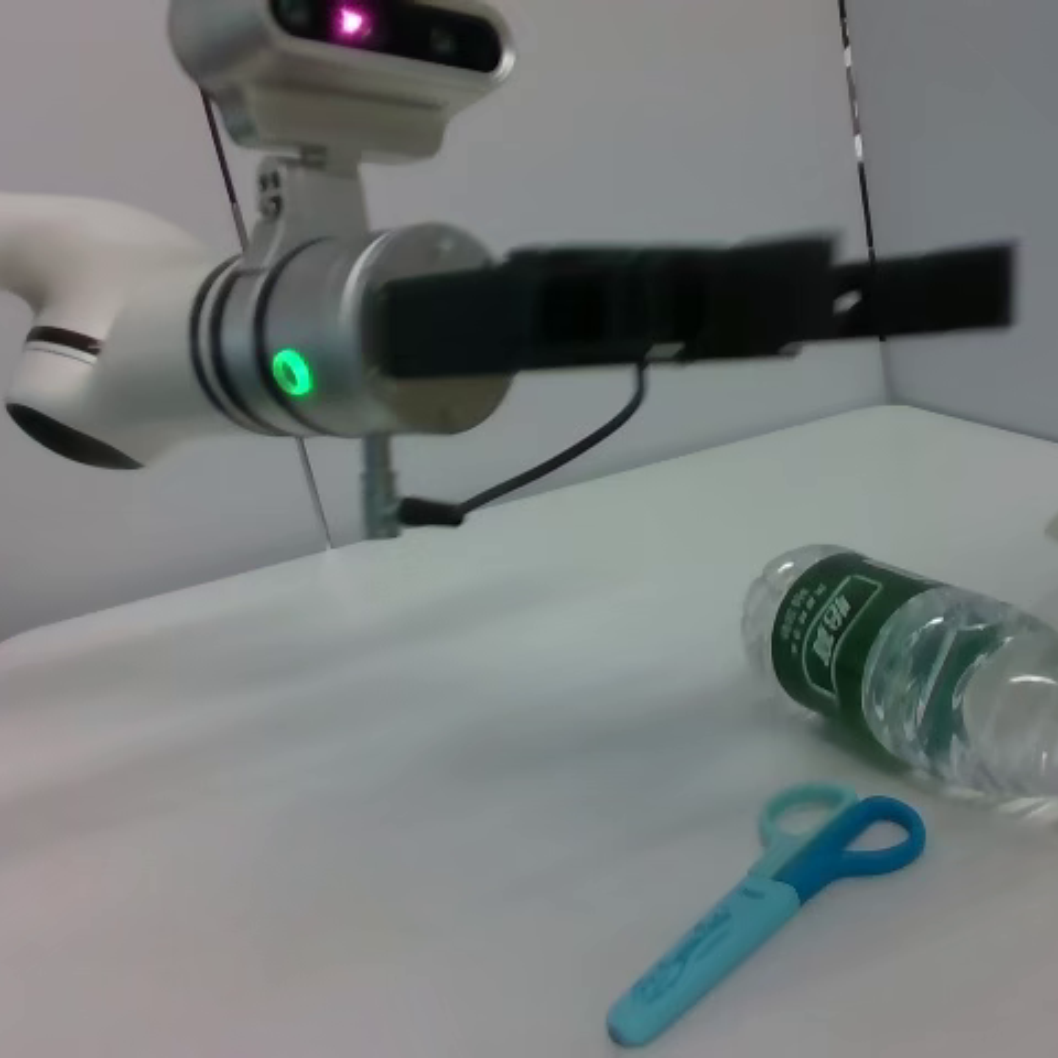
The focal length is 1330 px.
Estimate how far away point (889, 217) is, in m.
0.883
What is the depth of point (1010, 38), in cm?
72.0
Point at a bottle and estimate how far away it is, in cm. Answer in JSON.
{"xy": [964, 684], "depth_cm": 40.0}
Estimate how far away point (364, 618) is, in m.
0.690
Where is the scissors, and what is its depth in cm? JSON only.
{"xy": [799, 865], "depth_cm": 39.0}
